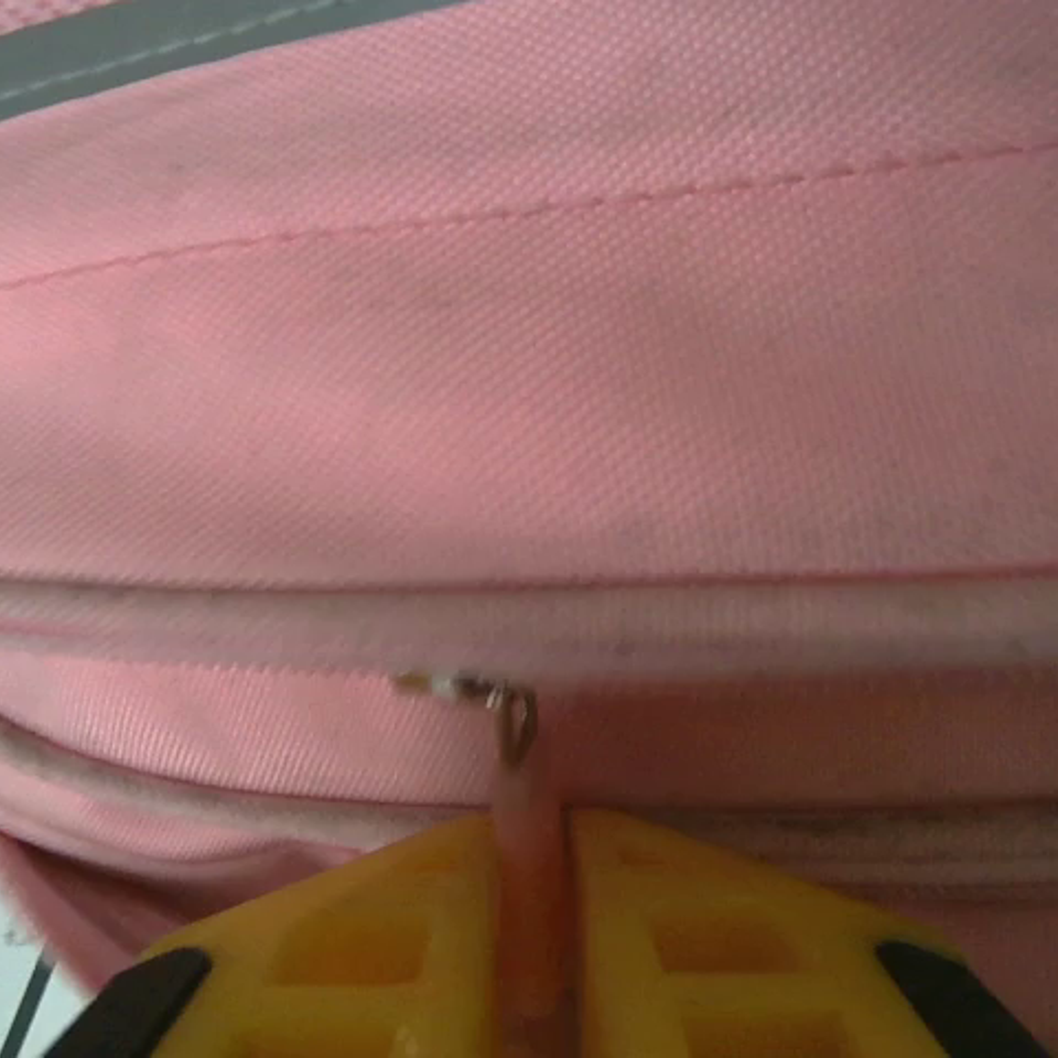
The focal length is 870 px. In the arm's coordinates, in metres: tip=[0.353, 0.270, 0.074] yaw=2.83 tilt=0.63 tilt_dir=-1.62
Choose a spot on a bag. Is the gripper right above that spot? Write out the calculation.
Bag: at (543, 375)
Spot straight below the gripper: (538, 859)
Offset right in the image ≈ 0.006 m
Offset up in the image ≈ 0.045 m
Image right, in the arm's axes = (cos(yaw), sin(yaw)) = (cos(2.83), sin(2.83)) = (-0.952, 0.307)
Image up, in the arm's axes = (-sin(yaw), cos(yaw)) = (-0.307, -0.952)
Move = offset right * image right + offset up * image up = 0.006 * (-0.952, 0.307) + 0.045 * (-0.307, -0.952) = (-0.020, -0.041) m
Target = tip + move = (0.353, 0.270) + (-0.020, -0.041) = (0.333, 0.229) m
Length of the move = sqrt((-0.020)^2 + (-0.041)^2) = 0.046 m
Lined up (within 0.02 m)? 0.046 >= 0.02, so no
